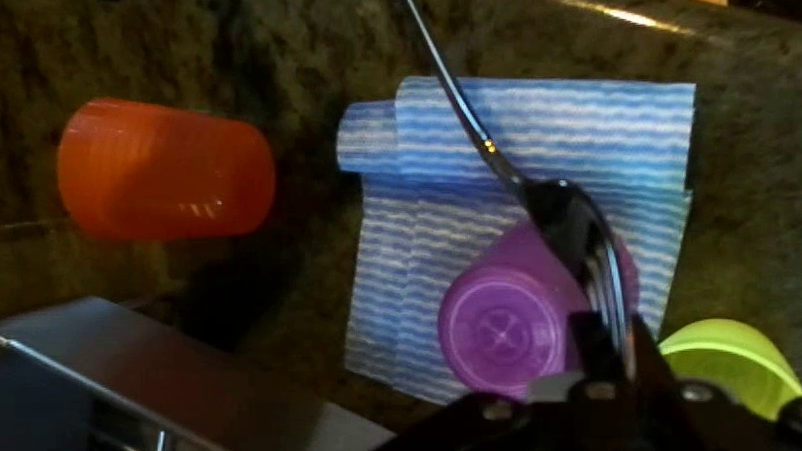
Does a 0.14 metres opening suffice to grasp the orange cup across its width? Yep
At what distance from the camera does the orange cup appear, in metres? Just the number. 0.357
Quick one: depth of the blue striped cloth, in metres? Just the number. 0.376
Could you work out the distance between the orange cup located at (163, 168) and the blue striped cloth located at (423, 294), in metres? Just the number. 0.141
